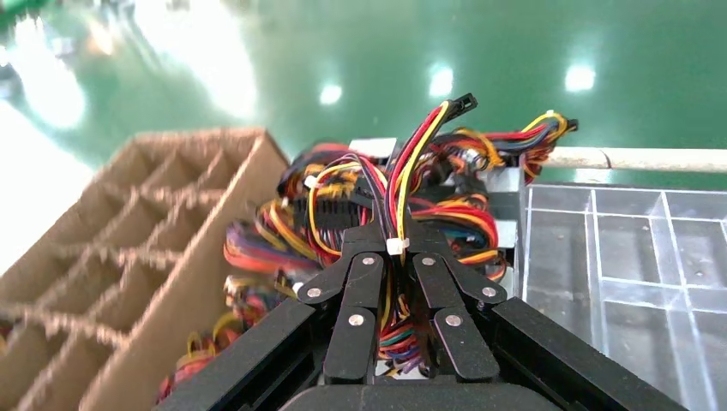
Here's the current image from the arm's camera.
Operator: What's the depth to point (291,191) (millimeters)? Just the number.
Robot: 457
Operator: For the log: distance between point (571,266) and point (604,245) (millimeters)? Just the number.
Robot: 54
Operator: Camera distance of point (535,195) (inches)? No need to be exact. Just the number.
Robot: 21
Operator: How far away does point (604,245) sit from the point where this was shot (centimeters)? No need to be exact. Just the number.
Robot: 48
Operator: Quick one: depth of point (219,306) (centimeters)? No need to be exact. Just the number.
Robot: 41
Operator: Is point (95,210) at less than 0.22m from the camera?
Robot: No.
